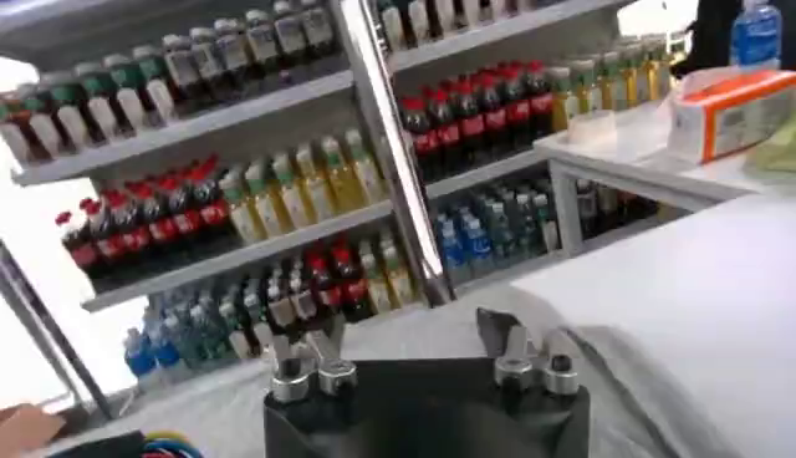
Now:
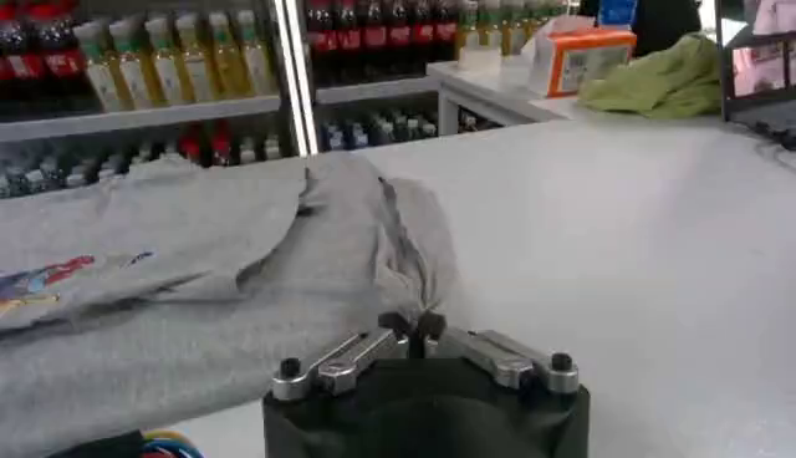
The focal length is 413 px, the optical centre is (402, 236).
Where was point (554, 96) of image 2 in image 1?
[710, 161]
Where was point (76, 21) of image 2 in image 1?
[220, 175]
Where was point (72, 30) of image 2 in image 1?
[218, 183]
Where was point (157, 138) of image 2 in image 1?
[286, 256]
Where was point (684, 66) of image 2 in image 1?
out of view
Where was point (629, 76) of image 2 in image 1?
out of view
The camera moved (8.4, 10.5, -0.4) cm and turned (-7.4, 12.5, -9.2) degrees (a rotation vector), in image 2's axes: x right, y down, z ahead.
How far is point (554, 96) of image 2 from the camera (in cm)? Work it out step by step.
Same point in image 1: (710, 161)
Lens distortion: small
With the camera's turn undone = (710, 161) rotated by (7.4, -12.5, 9.2) degrees = (604, 156)
Disparity in y = 156 - 96 = 60 px
Pixels from centre = 156 - 236 = -80 px
Depth = (focal length * move down - pixels from centre * move ahead) / disparity = (413 * 10.5 - (-80) * (-0.4)) / 60 = (4336.5 - 32) / 60 = 4304.5 / 60 = 71.7 cm
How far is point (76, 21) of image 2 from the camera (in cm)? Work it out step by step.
Same point in image 1: (220, 175)
Lens distortion: small
With the camera's turn undone = (220, 175) rotated by (7.4, -12.5, 9.2) degrees = (110, 65)
Disparity in y = 65 - 21 = 44 px
Pixels from centre = 65 - 236 = -171 px
Depth = (focal length * move down - pixels from centre * move ahead) / disparity = (413 * 10.5 - (-171) * (-0.4)) / 44 = (4336.5 - 68.4) / 44 = 4268.1 / 44 = 97.0 cm
